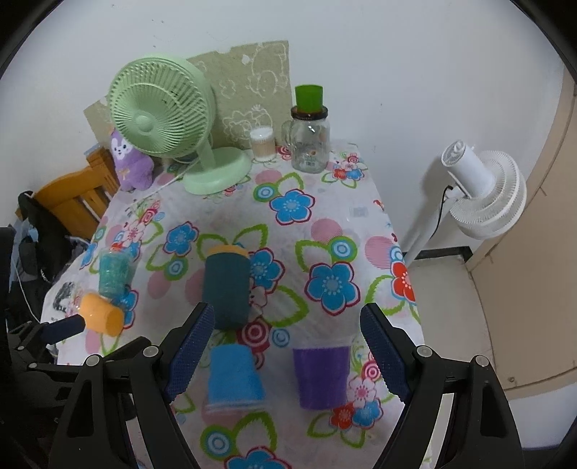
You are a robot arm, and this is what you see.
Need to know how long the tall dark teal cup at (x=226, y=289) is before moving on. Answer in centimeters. 11cm.
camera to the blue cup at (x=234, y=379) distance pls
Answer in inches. It's about 8in away.
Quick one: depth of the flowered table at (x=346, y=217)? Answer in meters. Maybe 0.39m.
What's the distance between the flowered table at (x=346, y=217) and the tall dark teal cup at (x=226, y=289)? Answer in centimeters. It's about 24cm.
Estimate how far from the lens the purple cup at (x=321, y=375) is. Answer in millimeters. Looks like 200mm.
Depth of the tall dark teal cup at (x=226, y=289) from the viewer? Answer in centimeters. About 28cm.
